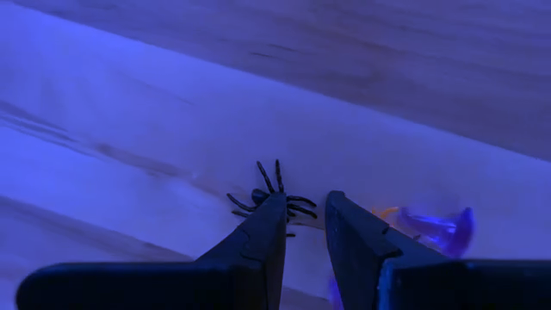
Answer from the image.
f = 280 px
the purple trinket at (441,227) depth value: 110 millimetres
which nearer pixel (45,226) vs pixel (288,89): Pixel (288,89)
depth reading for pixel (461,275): 37 millimetres
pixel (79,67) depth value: 107 millimetres
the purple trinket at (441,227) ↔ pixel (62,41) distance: 162 millimetres
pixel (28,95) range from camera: 114 millimetres
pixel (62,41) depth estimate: 104 millimetres
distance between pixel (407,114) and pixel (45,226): 177 millimetres
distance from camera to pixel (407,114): 97 millimetres
